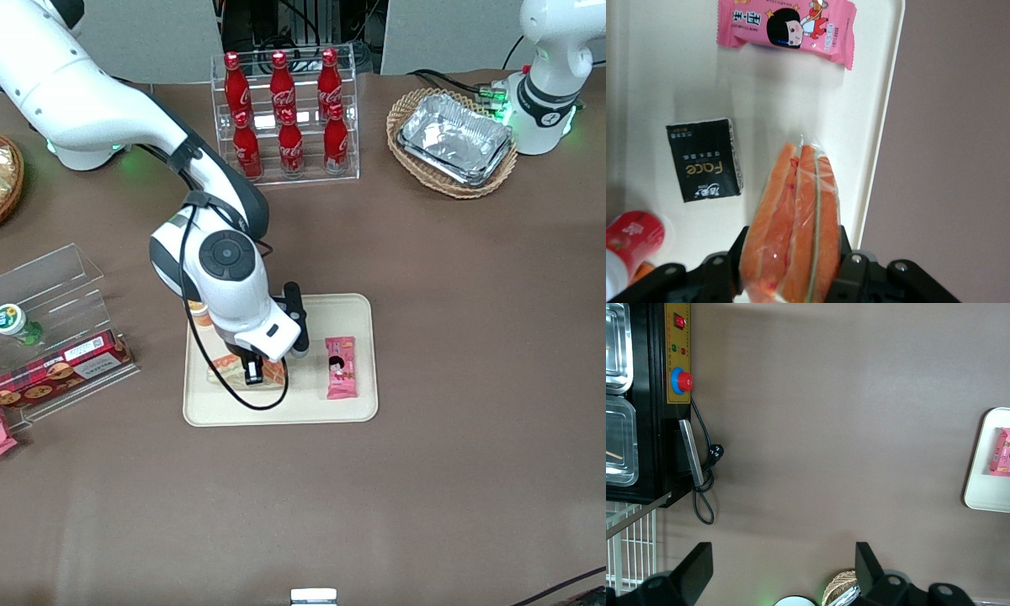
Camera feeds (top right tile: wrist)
the pink packet at pixel x=786, y=28 z-depth: 19.8 centimetres.
nearer the camera, the sandwich at pixel x=795, y=214 or the tray at pixel x=764, y=94: The sandwich.
the small black box at pixel x=706, y=160 breadth: 5.4 centimetres.
the small black box at pixel x=706, y=160 distance from viewpoint: 21.6 centimetres.
